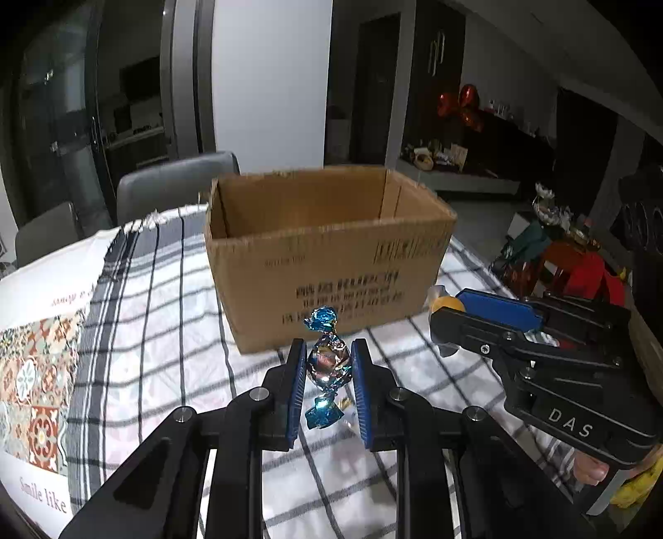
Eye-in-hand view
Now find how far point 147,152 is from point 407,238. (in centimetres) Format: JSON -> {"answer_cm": 338.7}
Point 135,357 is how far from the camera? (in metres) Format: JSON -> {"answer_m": 0.243}
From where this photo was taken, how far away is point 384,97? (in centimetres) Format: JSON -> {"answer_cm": 221.3}
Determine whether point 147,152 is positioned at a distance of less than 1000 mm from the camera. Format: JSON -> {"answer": false}
